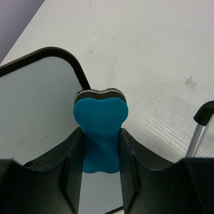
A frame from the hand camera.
nearest to cam (the spot at x=156, y=148|the eraser seen at x=100, y=121): the eraser seen at x=100, y=121
distance between the eraser seen at x=100, y=121 and the spot at x=66, y=186: 6.0 cm
the black cap seen at x=207, y=110 distance to camera: 13.0 cm
camera-to-spot at x=108, y=71 distance: 30.9 cm
the spot at x=66, y=186 depth: 7.3 cm
range to the spot at x=27, y=147: 15.5 cm
